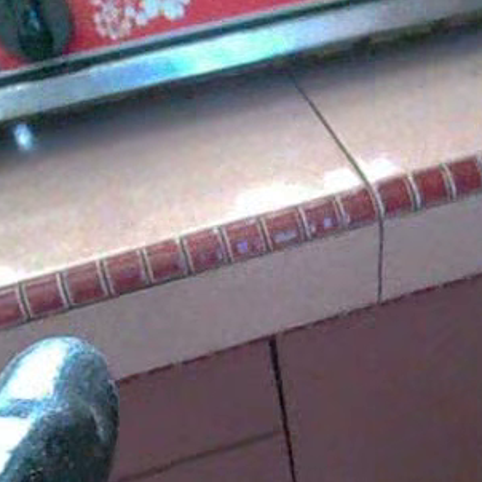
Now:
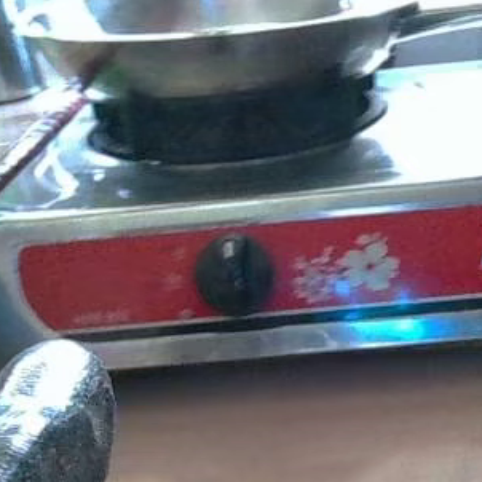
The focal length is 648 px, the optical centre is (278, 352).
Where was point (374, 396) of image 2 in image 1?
[192, 128]
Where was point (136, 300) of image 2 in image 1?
out of view
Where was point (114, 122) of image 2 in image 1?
out of view
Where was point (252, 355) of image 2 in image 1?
[68, 101]
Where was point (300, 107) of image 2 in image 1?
out of view
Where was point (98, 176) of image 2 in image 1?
out of view
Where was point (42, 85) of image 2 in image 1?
out of view
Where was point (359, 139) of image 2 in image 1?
out of view
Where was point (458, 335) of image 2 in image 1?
[257, 54]
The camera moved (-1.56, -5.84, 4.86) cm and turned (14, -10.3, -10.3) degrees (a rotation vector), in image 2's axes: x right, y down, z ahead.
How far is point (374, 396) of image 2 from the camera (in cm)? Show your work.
Same point in image 1: (192, 128)
Lens distortion: small
Corrected for the turn = (192, 128) rotated by (-14, 10.3, 10.3) degrees = (336, 294)
Disparity in y = 294 - 396 = -102 px
Pixels from centre = 294 - 352 = -58 px
Depth = (focal length × move down - pixels from centre × move ahead) / disparity = (648 × (-5.84) - (-58) × 4.86) / (-102) = (-3784.32 - (-281.88)) / (-102) = -3502.44 / (-102) = 34.3 cm
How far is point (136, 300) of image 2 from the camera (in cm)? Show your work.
Same point in image 1: out of view, so can't triangulate
Depth by eye ≈ 32.7 cm
